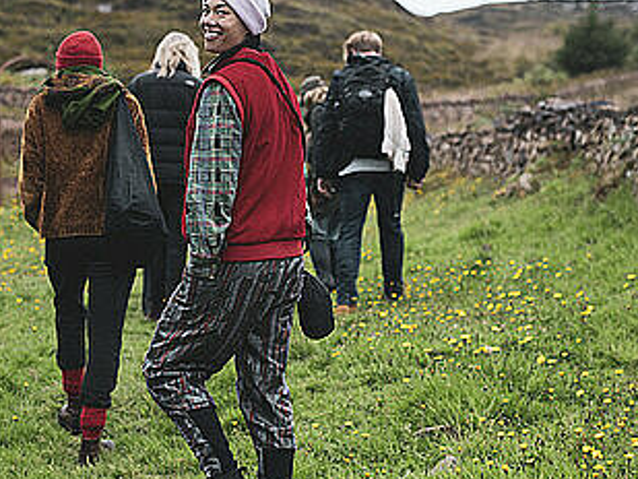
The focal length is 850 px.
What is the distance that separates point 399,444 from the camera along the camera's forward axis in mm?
4363

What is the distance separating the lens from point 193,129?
317 centimetres

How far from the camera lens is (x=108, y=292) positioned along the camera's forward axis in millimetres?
4417

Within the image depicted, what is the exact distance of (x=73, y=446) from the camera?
4.68m

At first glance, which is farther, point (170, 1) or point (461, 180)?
point (170, 1)

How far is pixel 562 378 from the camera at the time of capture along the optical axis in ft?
15.9

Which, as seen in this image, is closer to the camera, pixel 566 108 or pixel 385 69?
pixel 385 69

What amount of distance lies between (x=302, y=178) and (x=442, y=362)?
2.36 meters

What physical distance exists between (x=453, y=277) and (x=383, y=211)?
1.17 m

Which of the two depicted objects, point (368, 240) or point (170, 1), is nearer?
point (368, 240)

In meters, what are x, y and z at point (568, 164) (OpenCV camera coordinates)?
(3.28, -0.99, 11.42)

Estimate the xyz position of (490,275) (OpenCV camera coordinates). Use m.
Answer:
(1.50, 0.32, 7.59)

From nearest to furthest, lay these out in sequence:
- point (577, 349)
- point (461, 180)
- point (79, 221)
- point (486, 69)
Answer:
point (79, 221) → point (577, 349) → point (461, 180) → point (486, 69)

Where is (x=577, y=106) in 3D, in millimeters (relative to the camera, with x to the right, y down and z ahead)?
(3736, -1934, 12592)

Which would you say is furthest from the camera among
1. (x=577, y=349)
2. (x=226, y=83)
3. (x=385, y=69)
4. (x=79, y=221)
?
(x=385, y=69)

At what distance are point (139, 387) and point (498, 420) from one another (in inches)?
96.5

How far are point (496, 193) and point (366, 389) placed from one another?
7.89 meters

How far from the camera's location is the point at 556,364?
511 centimetres

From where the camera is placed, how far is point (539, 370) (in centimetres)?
497

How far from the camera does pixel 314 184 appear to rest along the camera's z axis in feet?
23.5

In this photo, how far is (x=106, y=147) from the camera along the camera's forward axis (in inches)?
171

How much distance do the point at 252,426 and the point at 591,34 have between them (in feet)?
126

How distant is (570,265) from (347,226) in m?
1.91
